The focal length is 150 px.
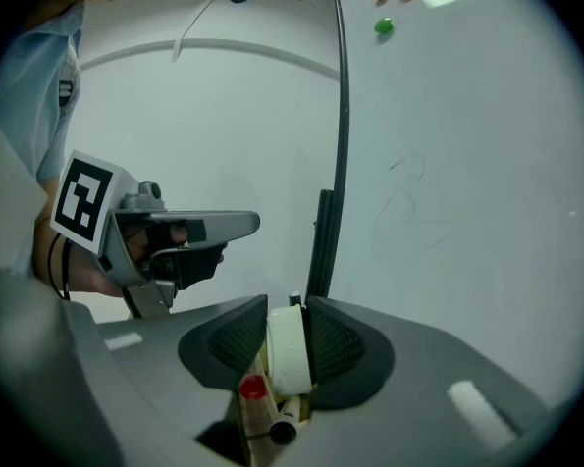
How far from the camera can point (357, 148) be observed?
15.0cm

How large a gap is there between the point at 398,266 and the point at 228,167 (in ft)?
2.571

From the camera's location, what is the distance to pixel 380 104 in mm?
111

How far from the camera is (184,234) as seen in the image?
111mm

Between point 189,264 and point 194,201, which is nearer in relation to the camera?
point 189,264

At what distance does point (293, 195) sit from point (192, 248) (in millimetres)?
735

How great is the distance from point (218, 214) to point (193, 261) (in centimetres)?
7.1

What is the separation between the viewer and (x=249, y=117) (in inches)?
25.40

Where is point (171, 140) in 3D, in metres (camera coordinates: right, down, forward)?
(-0.615, -0.461, 0.547)

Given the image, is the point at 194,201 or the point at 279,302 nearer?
the point at 194,201

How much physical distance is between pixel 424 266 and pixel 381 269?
4.2cm

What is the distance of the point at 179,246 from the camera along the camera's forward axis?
0.113 m

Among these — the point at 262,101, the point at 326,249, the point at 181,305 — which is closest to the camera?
the point at 326,249

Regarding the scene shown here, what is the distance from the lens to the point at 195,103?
0.538m

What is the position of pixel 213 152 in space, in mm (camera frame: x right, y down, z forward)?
(-395, -401, 632)

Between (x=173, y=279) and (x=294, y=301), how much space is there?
143 mm

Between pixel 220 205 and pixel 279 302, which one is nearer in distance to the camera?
pixel 220 205

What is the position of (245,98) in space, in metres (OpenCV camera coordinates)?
(-0.257, -0.734, 0.613)

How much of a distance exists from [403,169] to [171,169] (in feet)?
2.903

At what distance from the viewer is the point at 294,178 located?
0.789m

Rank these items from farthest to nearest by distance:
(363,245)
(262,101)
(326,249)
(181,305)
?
(181,305) > (262,101) > (326,249) > (363,245)

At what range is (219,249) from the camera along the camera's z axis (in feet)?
0.524

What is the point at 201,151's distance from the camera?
613 mm
